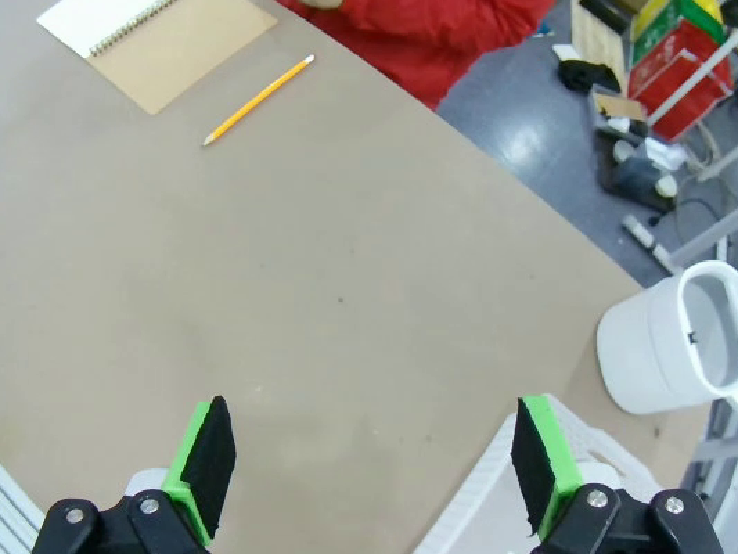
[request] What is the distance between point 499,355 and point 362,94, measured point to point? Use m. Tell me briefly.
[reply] Point 362,94 lies at a distance from point 499,355 of about 0.33 metres.
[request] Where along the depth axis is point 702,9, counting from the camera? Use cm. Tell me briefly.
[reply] The depth of point 702,9 is 171 centimetres.
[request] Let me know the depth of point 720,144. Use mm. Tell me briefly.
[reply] The depth of point 720,144 is 2104 millimetres.
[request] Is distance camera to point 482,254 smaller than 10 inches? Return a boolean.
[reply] false
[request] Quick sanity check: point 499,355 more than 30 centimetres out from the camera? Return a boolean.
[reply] true
